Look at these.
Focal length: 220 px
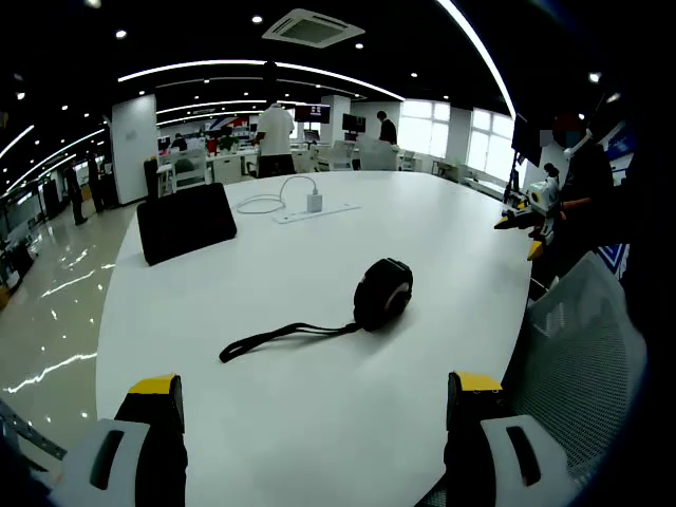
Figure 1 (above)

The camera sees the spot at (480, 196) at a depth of 126.2 cm.
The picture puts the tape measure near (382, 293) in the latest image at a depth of 25.7 cm.
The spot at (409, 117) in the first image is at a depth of 516.7 cm.
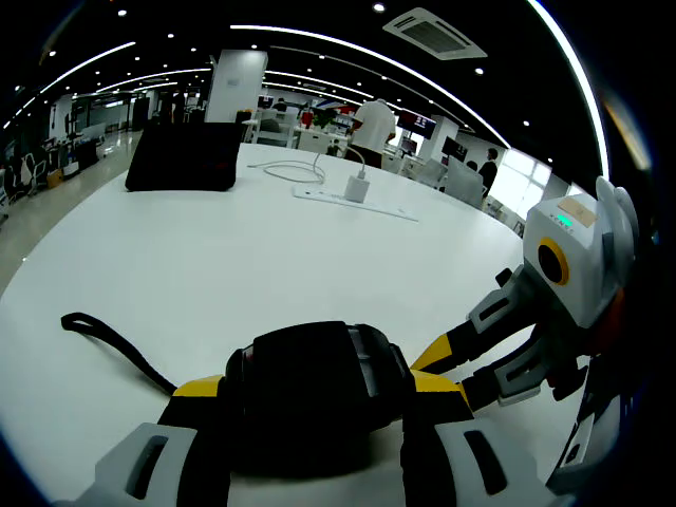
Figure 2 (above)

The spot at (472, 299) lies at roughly 28.4 cm from the camera.
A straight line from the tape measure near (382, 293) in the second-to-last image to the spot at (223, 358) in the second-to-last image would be 20.7 cm long.
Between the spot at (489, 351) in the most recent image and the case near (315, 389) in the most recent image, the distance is 25.3 cm.
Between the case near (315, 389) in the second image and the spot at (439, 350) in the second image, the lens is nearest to the case near (315, 389) in the second image.
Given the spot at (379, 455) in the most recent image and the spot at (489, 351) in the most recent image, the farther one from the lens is the spot at (489, 351) in the most recent image.
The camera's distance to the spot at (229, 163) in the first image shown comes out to 291.8 cm.
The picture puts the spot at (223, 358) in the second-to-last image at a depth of 23.5 cm.
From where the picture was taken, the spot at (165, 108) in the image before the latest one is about 375.9 cm away.
